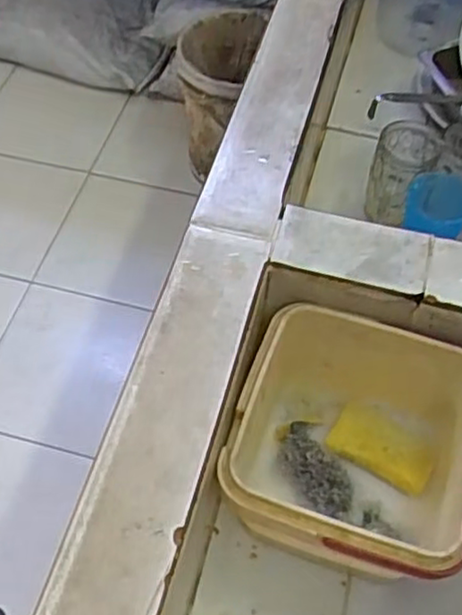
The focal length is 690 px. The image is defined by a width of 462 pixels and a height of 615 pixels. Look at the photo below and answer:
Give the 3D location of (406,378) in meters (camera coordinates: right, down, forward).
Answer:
(0.175, 0.072, 0.698)

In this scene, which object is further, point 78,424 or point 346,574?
point 78,424

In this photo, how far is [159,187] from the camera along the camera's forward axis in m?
2.077

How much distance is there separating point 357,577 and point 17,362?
1.228 metres

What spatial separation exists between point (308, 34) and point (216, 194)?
0.899 feet

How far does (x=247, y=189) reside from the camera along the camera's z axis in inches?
27.55

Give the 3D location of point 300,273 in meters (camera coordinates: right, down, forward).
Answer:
(0.064, -0.031, 0.644)

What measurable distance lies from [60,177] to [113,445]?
178.9cm

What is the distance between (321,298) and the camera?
65.5cm

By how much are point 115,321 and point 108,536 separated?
1.351 metres

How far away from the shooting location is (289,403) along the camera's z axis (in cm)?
76.0

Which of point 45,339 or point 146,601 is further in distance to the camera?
point 45,339

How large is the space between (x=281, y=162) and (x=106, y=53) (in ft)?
5.912

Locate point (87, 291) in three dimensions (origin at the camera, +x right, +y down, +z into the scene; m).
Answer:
(-0.394, -0.043, 1.883)

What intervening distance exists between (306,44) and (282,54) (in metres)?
0.036

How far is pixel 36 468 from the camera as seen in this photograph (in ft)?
5.020

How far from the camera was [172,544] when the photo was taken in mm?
488

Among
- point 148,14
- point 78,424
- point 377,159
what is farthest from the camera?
point 148,14

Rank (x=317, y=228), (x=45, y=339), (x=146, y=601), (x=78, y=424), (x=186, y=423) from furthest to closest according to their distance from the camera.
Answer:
(x=45, y=339), (x=78, y=424), (x=317, y=228), (x=186, y=423), (x=146, y=601)

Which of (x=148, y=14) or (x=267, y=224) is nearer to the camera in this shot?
(x=267, y=224)

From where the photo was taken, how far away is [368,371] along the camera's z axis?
0.709m

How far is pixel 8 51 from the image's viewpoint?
2.448m

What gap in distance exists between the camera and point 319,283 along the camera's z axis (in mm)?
648
